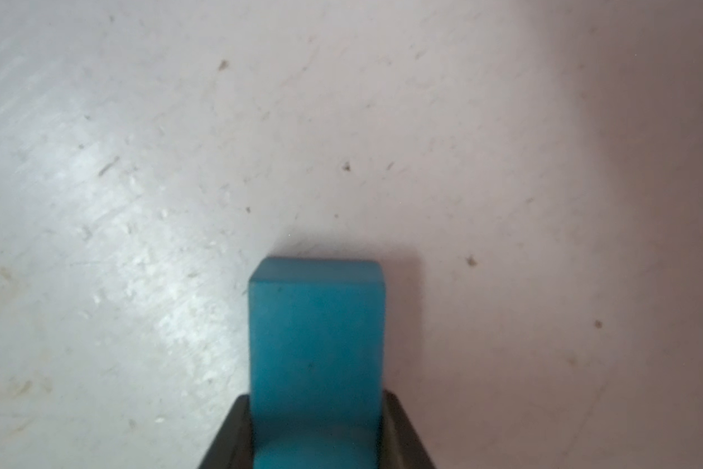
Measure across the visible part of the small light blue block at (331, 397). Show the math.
True size ≈ 2.8 cm
Edges: (250, 397), (381, 397)
Size in the image = 381 - 250 = 131 px
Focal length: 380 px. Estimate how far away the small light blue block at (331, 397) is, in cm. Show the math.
Depth = focal length * true size / size in the image = 380 * 2.8 / 131 = 8.1 cm
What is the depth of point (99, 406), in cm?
10.1
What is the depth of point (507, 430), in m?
0.10
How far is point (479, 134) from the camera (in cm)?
8.9
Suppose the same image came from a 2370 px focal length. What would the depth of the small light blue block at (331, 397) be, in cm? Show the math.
Depth = focal length * true size / size in the image = 2370 * 2.8 / 131 = 50.7 cm
